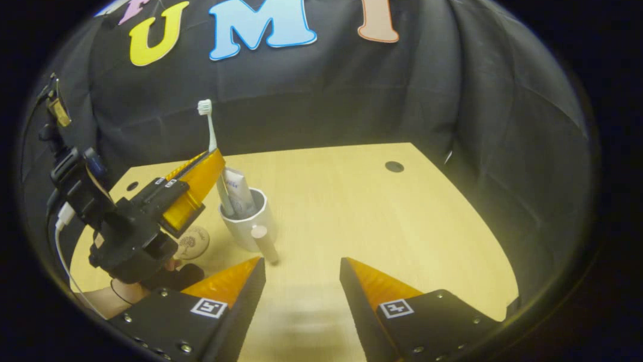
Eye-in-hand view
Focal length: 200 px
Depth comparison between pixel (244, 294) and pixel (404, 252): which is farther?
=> Pixel (404, 252)
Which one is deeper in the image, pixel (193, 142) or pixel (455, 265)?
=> Pixel (193, 142)
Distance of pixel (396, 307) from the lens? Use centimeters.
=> 6.7 centimeters
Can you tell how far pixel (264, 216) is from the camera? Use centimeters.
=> 26.0 centimeters
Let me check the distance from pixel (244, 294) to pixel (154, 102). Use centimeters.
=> 81.3 centimeters
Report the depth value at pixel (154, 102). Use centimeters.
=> 46.1 centimeters
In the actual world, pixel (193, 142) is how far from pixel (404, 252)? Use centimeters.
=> 75.4 centimeters
